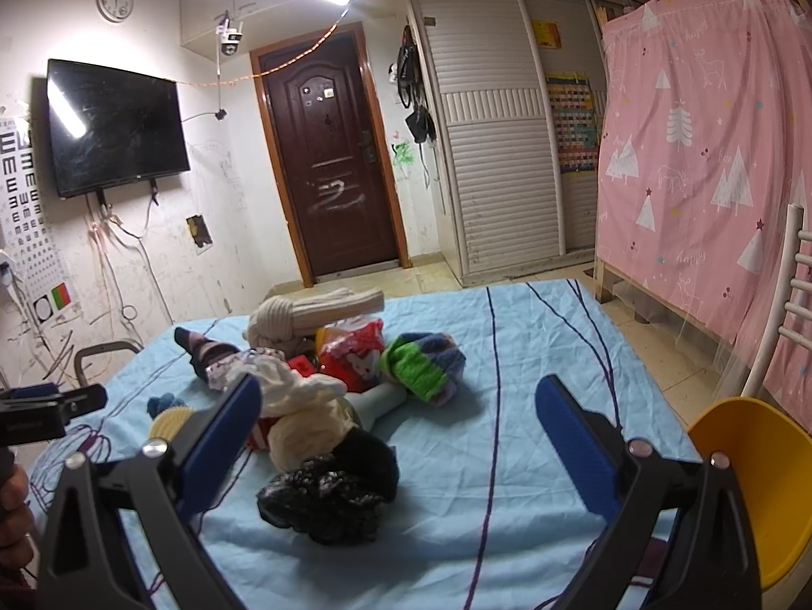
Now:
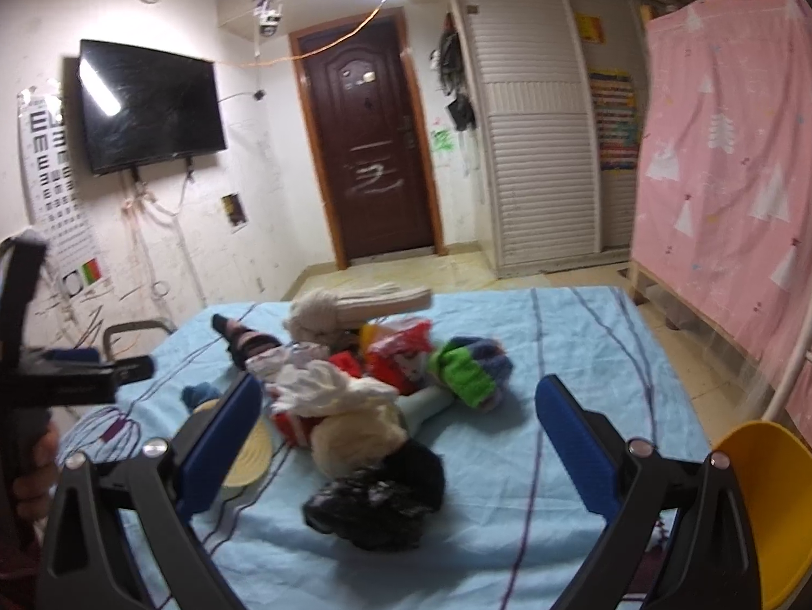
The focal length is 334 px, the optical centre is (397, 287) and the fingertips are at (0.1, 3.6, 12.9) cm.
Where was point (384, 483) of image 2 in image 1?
[334, 473]
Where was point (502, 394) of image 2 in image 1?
[455, 386]
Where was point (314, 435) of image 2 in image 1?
[271, 435]
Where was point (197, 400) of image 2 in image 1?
[160, 412]
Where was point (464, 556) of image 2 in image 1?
[423, 547]
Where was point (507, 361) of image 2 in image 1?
[458, 353]
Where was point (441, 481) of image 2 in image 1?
[393, 471]
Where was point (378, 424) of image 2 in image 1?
[330, 420]
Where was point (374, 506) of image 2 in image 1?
[322, 496]
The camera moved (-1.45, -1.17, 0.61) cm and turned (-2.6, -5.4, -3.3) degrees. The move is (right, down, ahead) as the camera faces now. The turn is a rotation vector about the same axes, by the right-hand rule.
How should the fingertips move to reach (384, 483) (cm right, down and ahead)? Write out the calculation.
In image 1: (334, 473)
Lens distortion: too large to triangulate
Estimated depth: about 12.9 cm
Right of the camera: about -0.6 cm
Down from the camera: about 8.6 cm
From the fingertips = (right, down, depth) - fingertips = (-0.6, 8.6, 12.9) - (0.1, 3.6, 12.9) = (-0.7, 5.0, 0.0) cm
Is that point where the fingertips would close? no
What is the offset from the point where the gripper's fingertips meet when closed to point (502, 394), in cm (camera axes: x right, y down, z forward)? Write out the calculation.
In image 1: (455, 386)
Lens distortion: too large to triangulate
Estimated depth: about 20.9 cm
Right of the camera: about 7.0 cm
Down from the camera: about 7.1 cm
From the fingertips = (right, down, depth) - fingertips = (7.0, 7.1, 20.9) - (0.1, 3.6, 12.9) = (6.9, 3.5, 8.0) cm
Is that point where the fingertips would close? no
